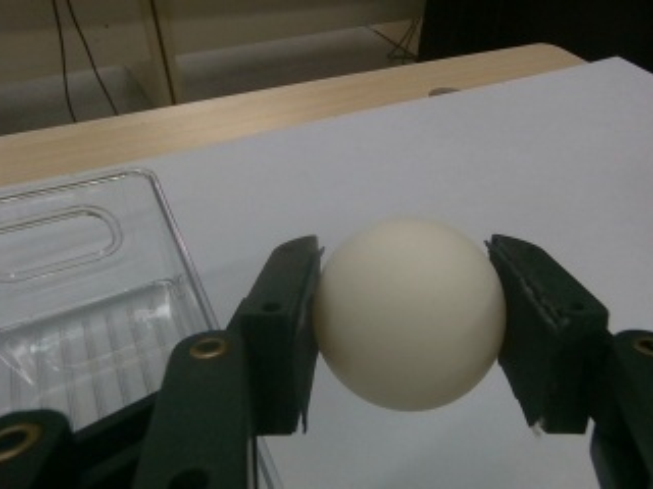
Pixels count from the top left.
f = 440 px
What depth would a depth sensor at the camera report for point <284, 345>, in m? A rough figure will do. About 0.08 m.
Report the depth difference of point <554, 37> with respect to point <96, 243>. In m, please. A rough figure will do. 0.85 m farther.
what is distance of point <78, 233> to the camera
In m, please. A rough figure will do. It's roughly 0.21 m from the lens.
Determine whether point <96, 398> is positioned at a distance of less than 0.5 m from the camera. yes
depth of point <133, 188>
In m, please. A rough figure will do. Depth: 0.20 m.
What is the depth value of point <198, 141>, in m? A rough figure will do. Estimated at 0.38 m.
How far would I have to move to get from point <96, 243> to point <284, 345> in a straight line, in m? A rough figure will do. 0.17 m or so.
